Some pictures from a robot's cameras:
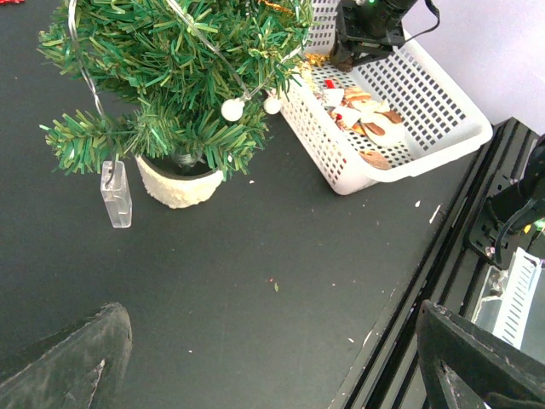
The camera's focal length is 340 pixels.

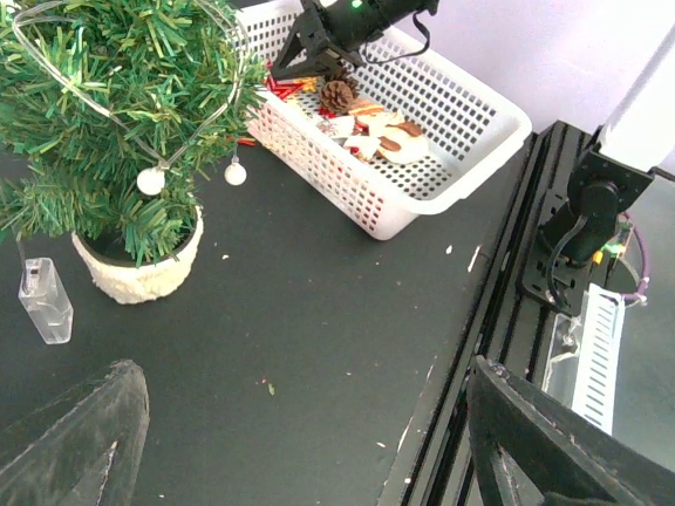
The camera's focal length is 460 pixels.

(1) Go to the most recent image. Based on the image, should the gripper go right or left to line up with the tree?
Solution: Left
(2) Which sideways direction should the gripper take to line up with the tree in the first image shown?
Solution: Left
